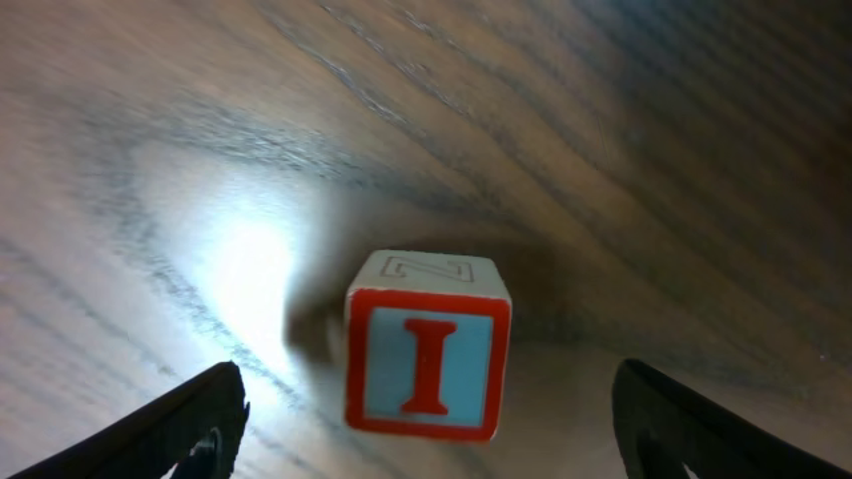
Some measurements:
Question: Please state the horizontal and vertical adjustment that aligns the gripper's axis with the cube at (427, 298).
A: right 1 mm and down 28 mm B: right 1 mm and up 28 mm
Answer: B

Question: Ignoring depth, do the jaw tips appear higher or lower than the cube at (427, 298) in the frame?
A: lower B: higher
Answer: A

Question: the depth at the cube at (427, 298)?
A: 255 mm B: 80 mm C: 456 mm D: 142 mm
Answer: B

